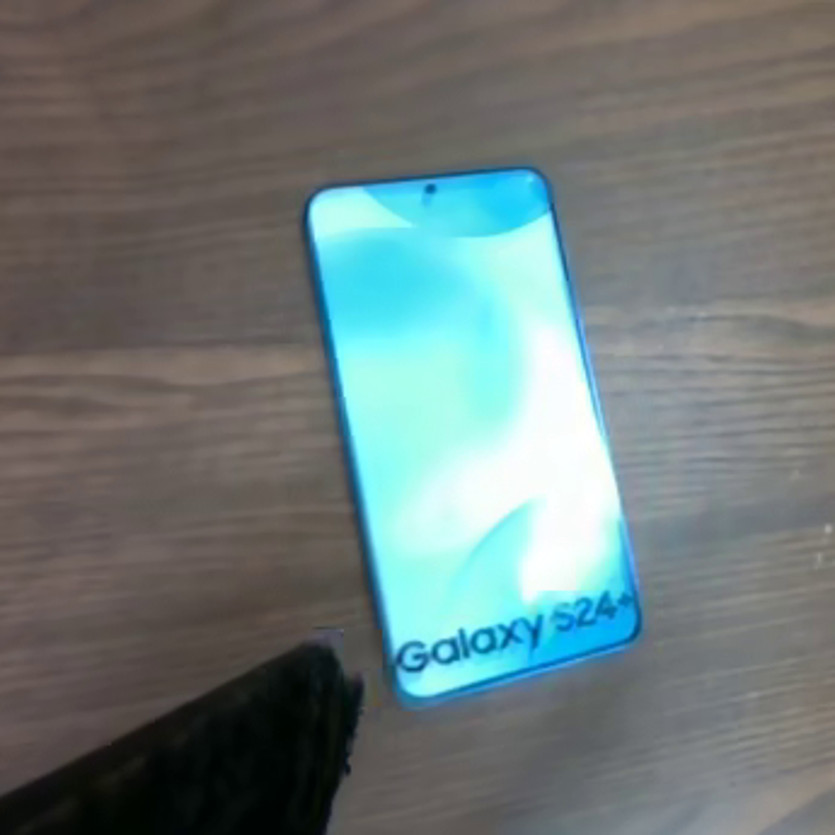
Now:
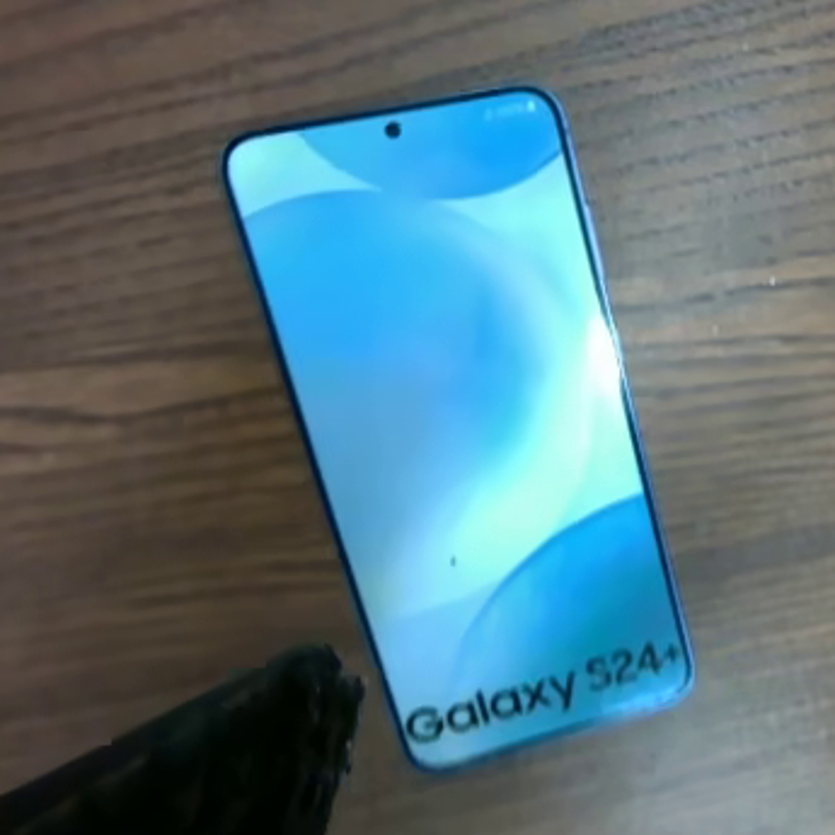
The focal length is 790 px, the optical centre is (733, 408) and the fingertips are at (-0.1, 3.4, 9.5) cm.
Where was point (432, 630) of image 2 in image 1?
[426, 574]
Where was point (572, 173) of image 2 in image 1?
[557, 228]
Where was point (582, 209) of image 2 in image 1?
[564, 256]
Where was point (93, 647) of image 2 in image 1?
[138, 580]
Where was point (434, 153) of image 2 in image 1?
[458, 208]
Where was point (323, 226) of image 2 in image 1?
[374, 251]
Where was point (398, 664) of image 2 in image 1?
[395, 601]
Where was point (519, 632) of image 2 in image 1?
[497, 579]
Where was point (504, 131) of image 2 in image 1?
[509, 196]
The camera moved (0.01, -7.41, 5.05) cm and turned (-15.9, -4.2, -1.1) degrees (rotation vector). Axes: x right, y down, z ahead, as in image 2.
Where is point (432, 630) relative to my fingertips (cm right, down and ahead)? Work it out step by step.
Match in image 1: (426, 574)
Lens distortion: small
Corrected for the turn = (426, 574) rotated by (15.9, 4.2, 1.1) degrees = (495, 346)
Parallax in y = 346 − 630 = -284 px
Pixels from centre = 346 − 408 = -62 px
Depth = (focal length × move down − pixels from centre × move ahead) ÷ parallax = (790 × (-7.41) − (-62) × 5.05) ÷ (-284) = (-5853.9 − (-313.1)) ÷ (-284) = -5540.8 ÷ (-284) = 19.5 cm
Right of the camera = (x − centre x) × depth ÷ focal length = (432 − 733) × 19.5 ÷ 790 = -7.4 cm
Down from the camera = (y − centre y) × depth ÷ focal length = (630 − 408) × 19.5 ÷ 790 = 5.5 cm
Offset = (right, down, depth) − fingertips = (-7.4, 5.5, 19.5) − (-0.1, 3.4, 9.5) = (-7.3, 2.1, 10.0) cm
Between the fingers? no
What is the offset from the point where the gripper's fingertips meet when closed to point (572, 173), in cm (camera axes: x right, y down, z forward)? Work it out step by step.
Match in image 1: (557, 228)
Lens distortion: small
Corrected for the turn = (557, 228) rotated by (15.9, 4.2, 1.1) degrees = (607, -24)
Parallax in y = -24 − 173 = -197 px
Pixels from centre = -24 − 408 = -432 px
Depth = (focal length × move down − pixels from centre × move ahead) ÷ parallax = (790 × (-7.41) − (-432) × 5.05) ÷ (-197) = (-5853.9 − (-2181.6)) ÷ (-197) = -3672.3 ÷ (-197) = 18.6 cm
Right of the camera = (x − centre x) × depth ÷ focal length = (572 − 733) × 18.6 ÷ 790 = -3.8 cm
Down from the camera = (y − centre y) × depth ÷ focal length = (173 − 408) × 18.6 ÷ 790 = -5.5 cm
Offset = (right, down, depth) − fingertips = (-3.8, -5.5, 18.6) − (-0.1, 3.4, 9.5) = (-3.7, -8.9, 9.1) cm
Between the fingers? no
